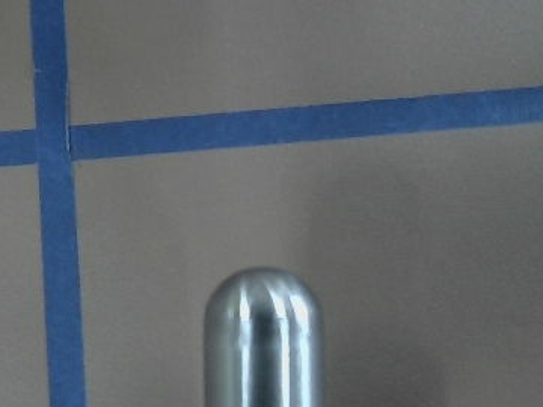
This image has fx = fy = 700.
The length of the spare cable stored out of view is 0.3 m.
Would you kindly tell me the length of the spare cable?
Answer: The spare cable is 0.3 m long.
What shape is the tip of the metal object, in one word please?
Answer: Rounded
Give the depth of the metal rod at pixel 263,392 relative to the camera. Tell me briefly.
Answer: Depth: 17.5 centimetres.
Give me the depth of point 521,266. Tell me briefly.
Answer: Approximately 19.1 centimetres.
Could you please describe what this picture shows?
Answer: A shiny metal rod with a rounded end is seen over a grey-brown surface marked with crossing strips of blue tape.
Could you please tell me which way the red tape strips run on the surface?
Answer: The tape strips are actually blue, with one running roughly up and down and another running roughly across.
